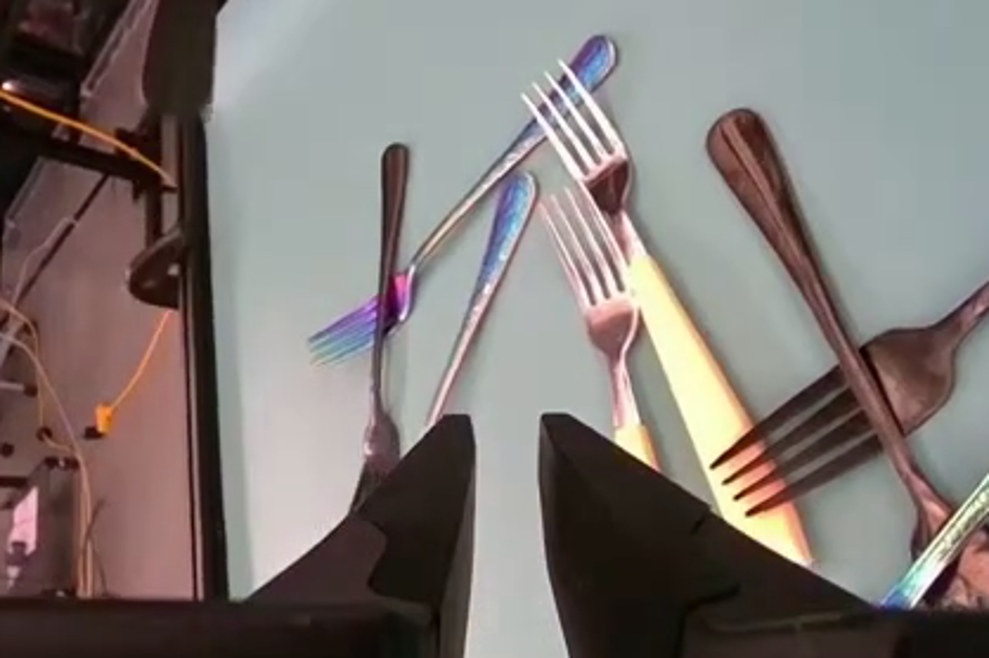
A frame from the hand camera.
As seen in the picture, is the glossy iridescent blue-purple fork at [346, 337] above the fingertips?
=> Yes.
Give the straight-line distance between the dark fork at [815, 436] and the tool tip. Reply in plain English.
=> About 5.8 inches straight-line.
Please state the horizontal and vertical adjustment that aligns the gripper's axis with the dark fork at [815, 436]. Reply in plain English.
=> It's 3.9 inches to the right and 2.0 inches down.
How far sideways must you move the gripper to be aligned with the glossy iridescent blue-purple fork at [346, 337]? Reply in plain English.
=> Best guess: 2.1 inches to the left.
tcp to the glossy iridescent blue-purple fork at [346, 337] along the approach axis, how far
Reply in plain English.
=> 10.6 inches ahead.
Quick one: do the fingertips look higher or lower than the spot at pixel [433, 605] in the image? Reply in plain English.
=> In the image, the fingertips appear higher than the spot at pixel [433, 605].
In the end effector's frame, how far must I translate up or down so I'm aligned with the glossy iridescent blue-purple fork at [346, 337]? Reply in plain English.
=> You'd move 3.6 inches down.
